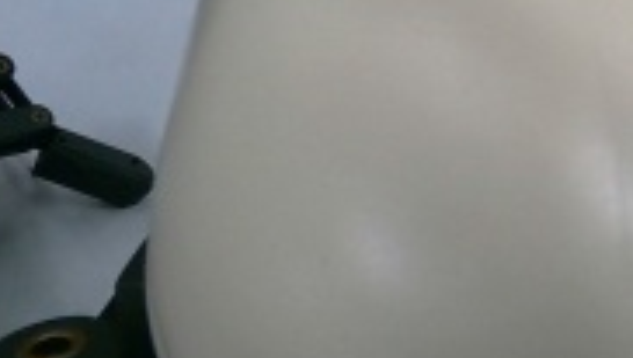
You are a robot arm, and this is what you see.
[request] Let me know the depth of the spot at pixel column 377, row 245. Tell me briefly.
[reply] Depth: 61 mm.
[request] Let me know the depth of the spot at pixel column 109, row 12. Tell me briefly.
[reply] Depth: 370 mm.
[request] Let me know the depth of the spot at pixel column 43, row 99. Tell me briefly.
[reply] Depth: 346 mm.
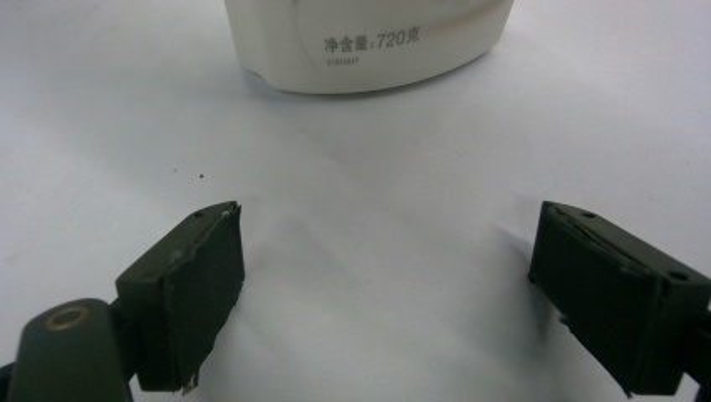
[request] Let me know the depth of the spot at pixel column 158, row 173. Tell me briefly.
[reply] Depth: 117 mm.
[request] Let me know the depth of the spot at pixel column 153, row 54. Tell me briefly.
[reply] Depth: 142 mm.
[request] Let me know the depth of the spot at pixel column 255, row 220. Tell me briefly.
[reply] Depth: 110 mm.
